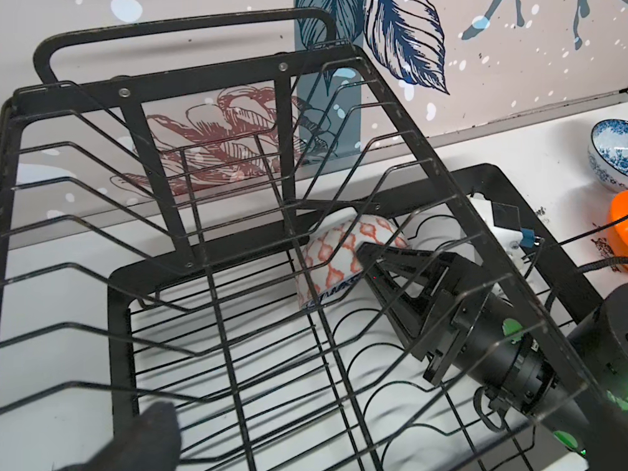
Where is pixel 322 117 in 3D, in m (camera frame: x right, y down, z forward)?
(0.013, -0.145, 0.539)

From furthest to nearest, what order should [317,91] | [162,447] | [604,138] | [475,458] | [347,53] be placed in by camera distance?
[604,138]
[317,91]
[475,458]
[347,53]
[162,447]

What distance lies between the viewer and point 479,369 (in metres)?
0.285

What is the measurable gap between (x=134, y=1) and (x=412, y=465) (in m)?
0.437

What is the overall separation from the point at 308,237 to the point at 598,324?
25.9 centimetres

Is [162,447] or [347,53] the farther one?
[347,53]

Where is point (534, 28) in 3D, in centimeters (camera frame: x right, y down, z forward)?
(31.5, -27.6, 53.0)

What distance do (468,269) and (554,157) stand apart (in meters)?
0.383

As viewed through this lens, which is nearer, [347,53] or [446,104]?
[347,53]

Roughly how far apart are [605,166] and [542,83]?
19.6 cm

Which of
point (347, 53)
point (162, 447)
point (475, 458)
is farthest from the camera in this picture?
point (475, 458)

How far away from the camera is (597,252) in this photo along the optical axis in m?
0.483

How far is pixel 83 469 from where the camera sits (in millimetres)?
85

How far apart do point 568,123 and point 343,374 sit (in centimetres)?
57.4

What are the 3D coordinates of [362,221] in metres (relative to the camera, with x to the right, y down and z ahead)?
(0.044, -0.012, 0.361)

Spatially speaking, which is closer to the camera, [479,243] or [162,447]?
[162,447]

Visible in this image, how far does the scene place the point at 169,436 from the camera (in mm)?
104

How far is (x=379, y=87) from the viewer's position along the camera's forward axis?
0.257m

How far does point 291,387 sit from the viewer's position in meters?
0.390

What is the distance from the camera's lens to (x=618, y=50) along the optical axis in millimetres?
609

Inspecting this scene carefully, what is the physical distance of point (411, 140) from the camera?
0.777 feet

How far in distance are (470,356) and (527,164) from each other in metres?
0.384

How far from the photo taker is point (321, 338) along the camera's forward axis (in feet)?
1.348
